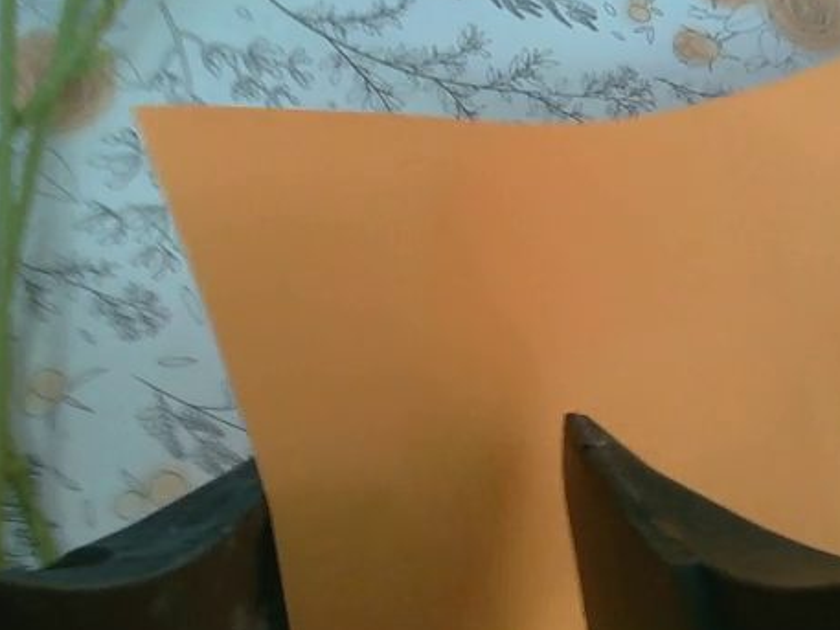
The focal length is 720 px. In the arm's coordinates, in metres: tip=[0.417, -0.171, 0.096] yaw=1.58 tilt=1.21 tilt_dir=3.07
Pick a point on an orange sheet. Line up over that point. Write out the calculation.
Orange sheet: at (600, 261)
Spot straight below the gripper: (400, 476)
Offset right in the picture ≈ 0.059 m
Offset up in the picture ≈ 0.065 m
Picture right, in the arm's axes = (cos(yaw), sin(yaw)) = (cos(1.58), sin(1.58)) = (-0.009, 1.000)
Picture up, in the arm's axes = (-sin(yaw), cos(yaw)) = (-1.000, -0.009)
Move = offset right × picture right + offset up × picture up = 0.059 × (-0.009, 1.000) + 0.065 × (-1.000, -0.009) = (-0.066, 0.058) m
Goal = tip + move = (0.417, -0.171) + (-0.066, 0.058) = (0.351, -0.113) m
Distance to move = √((-0.066)² + 0.058²) = 0.088 m
Lined up before moving (within 0.02 m)? 0.088 ≥ 0.02, so no
